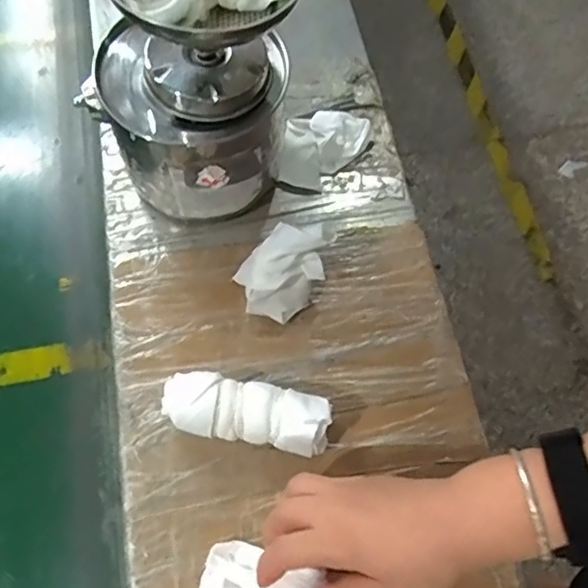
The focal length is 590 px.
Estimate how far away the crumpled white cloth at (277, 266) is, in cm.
45.4
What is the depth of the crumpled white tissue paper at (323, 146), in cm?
53.3
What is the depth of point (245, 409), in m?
0.403
